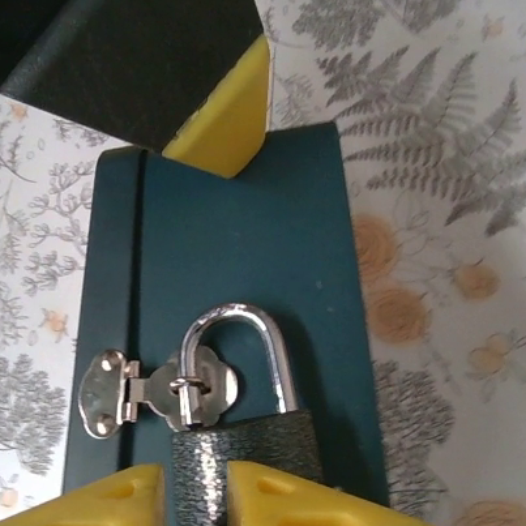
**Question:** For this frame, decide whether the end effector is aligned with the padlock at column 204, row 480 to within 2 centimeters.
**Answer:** Yes.

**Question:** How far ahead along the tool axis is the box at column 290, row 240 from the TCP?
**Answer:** 5.5 centimeters.

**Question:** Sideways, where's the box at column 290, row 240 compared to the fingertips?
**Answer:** Right by 2.5 centimeters.

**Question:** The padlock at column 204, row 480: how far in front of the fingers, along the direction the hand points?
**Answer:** 1.0 centimeters.

